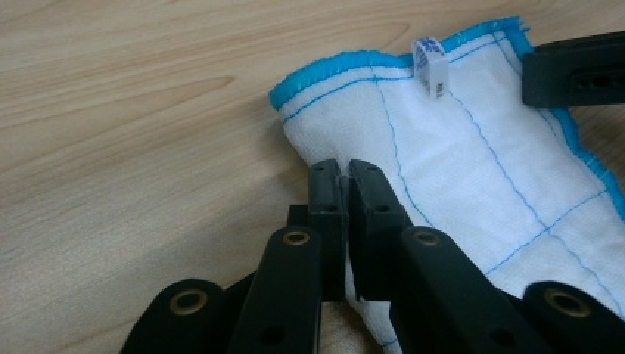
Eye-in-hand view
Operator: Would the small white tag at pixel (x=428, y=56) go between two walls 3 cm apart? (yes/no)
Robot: Yes.
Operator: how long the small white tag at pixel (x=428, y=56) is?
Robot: Around 2.2 cm.
